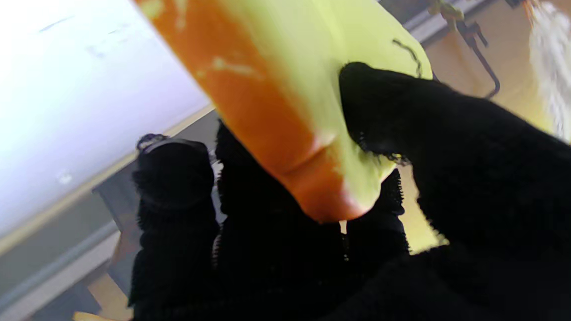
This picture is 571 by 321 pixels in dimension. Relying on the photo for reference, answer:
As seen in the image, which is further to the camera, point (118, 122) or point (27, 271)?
point (27, 271)

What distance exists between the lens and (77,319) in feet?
1.413

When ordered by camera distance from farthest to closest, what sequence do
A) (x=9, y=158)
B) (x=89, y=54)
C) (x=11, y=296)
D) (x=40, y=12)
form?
(x=11, y=296), (x=9, y=158), (x=89, y=54), (x=40, y=12)

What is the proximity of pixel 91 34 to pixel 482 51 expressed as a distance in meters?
0.646

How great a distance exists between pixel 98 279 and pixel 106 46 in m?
0.389

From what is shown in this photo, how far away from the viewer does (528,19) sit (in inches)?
21.03

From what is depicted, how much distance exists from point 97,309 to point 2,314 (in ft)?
0.447

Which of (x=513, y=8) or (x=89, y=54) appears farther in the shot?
(x=513, y=8)

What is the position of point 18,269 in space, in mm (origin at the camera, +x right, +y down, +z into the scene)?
(-406, 166, 435)

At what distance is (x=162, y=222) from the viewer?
0.095 meters

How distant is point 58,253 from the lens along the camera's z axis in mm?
439

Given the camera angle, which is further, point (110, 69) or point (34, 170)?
point (34, 170)

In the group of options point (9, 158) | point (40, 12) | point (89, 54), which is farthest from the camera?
point (9, 158)

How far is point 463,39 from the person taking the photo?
0.523m

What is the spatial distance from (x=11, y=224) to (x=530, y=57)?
960mm

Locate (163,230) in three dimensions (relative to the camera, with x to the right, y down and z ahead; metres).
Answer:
(-0.041, 0.023, 0.095)

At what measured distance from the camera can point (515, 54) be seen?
0.530 metres

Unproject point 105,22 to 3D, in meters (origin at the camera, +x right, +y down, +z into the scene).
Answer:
(-0.118, -0.091, 0.182)

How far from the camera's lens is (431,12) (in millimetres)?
518

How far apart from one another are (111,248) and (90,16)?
1.256 ft

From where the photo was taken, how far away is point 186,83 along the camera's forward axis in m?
0.335

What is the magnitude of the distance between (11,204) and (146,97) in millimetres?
221

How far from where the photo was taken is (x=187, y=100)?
376 millimetres
